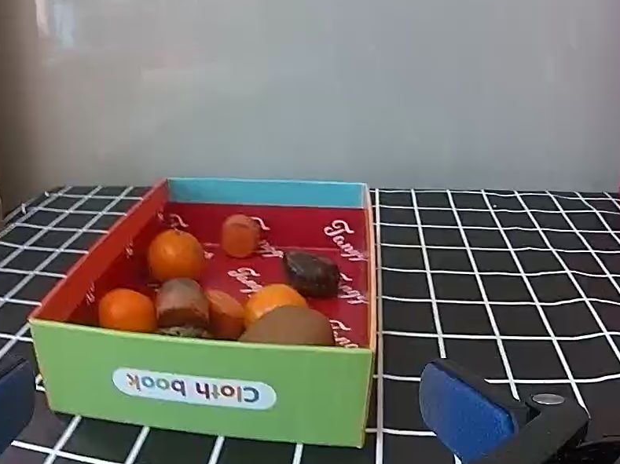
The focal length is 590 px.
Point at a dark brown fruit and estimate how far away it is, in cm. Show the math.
Position in the image: (310, 273)
Edges: (285, 272), (339, 277)
Size in pixels = √((339 − 285)² + (277 − 272)²) = 54 px
Actual size ≈ 3.7 cm
Depth = focal length × actual size ÷ size in pixels = 590 × 3.7 ÷ 54 = 40.4 cm
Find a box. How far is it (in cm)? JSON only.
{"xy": [245, 390], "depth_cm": 25.7}
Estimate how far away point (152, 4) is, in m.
0.634
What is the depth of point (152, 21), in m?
0.641
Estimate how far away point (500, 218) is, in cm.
52.2
